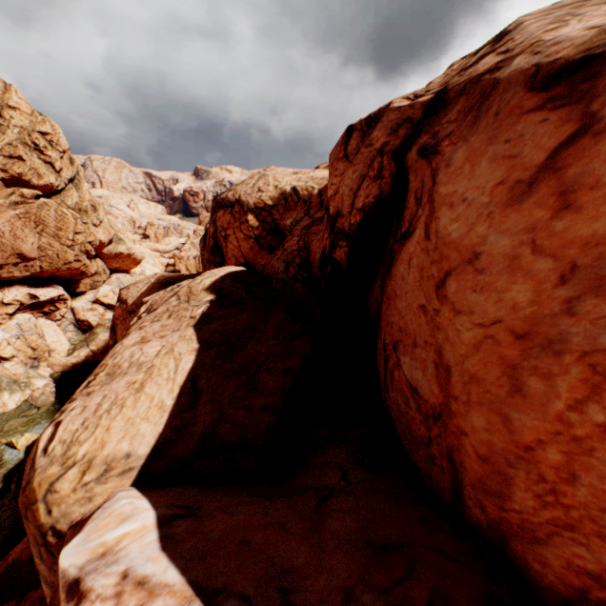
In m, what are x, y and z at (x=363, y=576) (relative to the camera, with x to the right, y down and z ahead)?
(0.99, 4.46, 4.98)

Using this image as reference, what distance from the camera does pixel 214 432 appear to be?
9.21m

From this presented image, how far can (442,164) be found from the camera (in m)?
7.16

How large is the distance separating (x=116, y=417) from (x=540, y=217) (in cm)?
1157

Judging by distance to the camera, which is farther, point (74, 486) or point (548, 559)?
point (74, 486)

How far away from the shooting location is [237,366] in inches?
416

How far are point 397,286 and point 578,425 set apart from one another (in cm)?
592

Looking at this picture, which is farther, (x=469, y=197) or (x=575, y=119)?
(x=469, y=197)

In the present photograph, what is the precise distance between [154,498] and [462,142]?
417 inches

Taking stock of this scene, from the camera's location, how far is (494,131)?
576cm

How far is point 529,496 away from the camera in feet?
14.8

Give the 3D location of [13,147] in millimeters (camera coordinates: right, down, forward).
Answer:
(-33750, -18217, 35480)

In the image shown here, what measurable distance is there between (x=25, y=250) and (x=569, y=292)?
153 feet

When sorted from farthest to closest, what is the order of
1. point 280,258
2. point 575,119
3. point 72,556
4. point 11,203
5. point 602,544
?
point 11,203
point 280,258
point 72,556
point 575,119
point 602,544

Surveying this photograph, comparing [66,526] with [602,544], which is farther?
[66,526]

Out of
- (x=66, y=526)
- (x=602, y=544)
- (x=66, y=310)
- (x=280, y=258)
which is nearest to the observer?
(x=602, y=544)

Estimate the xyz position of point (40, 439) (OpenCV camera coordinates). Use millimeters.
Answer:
(-8035, 4178, 9316)

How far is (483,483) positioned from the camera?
515 cm

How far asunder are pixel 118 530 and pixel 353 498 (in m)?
4.79

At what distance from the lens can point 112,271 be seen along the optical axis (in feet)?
164

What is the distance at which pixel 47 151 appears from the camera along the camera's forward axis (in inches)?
1482

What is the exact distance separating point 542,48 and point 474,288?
459 cm

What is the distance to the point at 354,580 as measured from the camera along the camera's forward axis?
4897 mm
